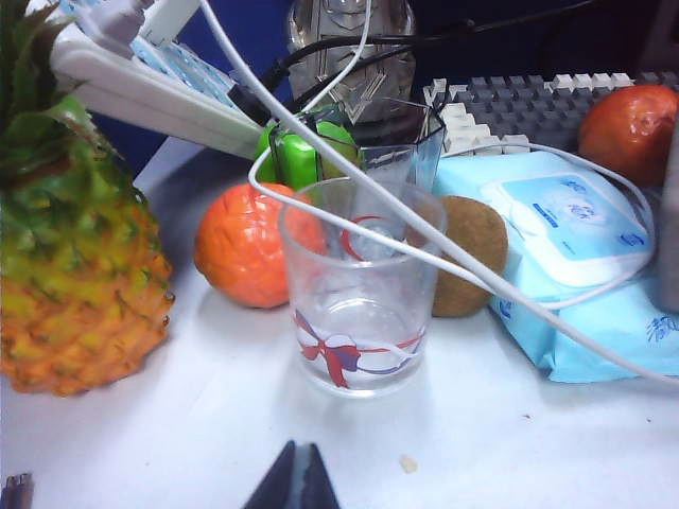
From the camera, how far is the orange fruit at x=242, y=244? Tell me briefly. Around 10.3in.
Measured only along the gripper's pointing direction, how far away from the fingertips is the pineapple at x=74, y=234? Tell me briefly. Approximately 4.7in.
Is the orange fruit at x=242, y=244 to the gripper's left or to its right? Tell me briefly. Left, that's it.
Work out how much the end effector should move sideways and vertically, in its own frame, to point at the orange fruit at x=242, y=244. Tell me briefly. You'd move 2.0in to the left and 1.7in down.
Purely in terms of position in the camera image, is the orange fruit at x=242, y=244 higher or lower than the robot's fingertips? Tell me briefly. The orange fruit at x=242, y=244 is higher in the camera image.
